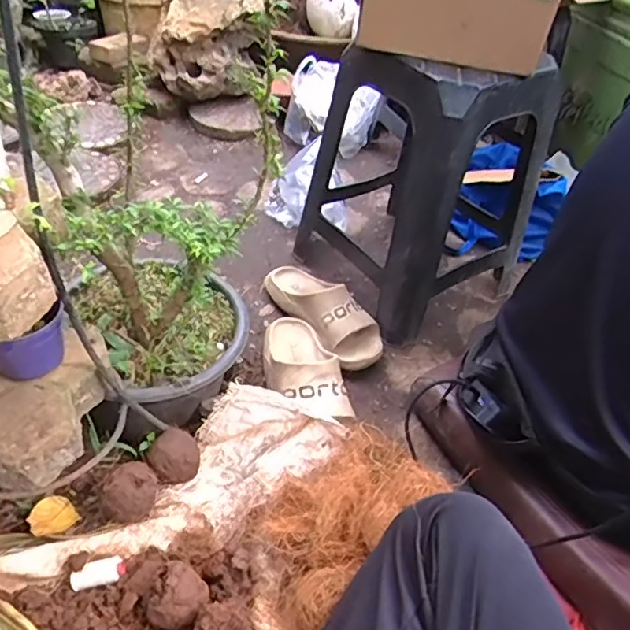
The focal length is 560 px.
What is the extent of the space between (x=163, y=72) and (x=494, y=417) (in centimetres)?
143.0

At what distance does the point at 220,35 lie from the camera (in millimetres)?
1610

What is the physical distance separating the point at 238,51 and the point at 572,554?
150.1 centimetres

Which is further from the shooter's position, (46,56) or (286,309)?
(46,56)

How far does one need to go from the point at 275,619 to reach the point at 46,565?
0.270m

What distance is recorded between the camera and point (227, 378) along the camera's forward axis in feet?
3.146

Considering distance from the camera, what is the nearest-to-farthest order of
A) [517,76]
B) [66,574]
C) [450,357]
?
[66,574], [517,76], [450,357]

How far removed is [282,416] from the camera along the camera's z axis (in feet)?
2.511

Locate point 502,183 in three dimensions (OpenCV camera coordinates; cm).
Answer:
(39.4, -27.8, 118.7)

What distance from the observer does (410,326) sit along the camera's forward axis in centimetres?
104.1

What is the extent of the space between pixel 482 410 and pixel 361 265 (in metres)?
0.392

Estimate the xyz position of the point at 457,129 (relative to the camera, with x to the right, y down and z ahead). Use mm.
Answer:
(208, -269, 819)

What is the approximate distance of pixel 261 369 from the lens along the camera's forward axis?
94.8cm

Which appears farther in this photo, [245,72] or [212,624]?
[245,72]

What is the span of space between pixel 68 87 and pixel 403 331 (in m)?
1.312

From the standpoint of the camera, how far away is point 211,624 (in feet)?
1.849

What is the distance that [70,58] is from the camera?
2017 millimetres

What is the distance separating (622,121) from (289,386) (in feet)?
1.823

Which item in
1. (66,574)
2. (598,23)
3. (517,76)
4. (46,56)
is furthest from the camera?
(46,56)

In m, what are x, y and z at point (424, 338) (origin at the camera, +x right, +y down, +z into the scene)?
(0.211, 0.045, 1.083)

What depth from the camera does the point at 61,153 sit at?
2.126 ft

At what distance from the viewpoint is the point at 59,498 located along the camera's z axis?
691mm

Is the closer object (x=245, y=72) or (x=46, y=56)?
(x=245, y=72)
